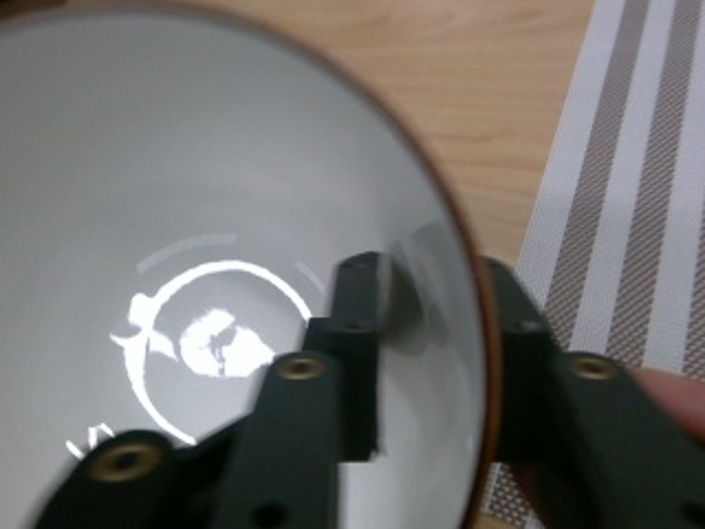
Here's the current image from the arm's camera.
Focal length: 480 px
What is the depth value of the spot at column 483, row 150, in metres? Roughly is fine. Roughly 0.22 m
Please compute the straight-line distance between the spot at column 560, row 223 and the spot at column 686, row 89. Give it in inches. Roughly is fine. Roughly 3 in
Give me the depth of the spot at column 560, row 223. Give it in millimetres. Roughly 189 mm
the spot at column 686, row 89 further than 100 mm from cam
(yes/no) Yes
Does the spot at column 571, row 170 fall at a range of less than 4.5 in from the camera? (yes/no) No
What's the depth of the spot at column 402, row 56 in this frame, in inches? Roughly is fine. Roughly 11 in
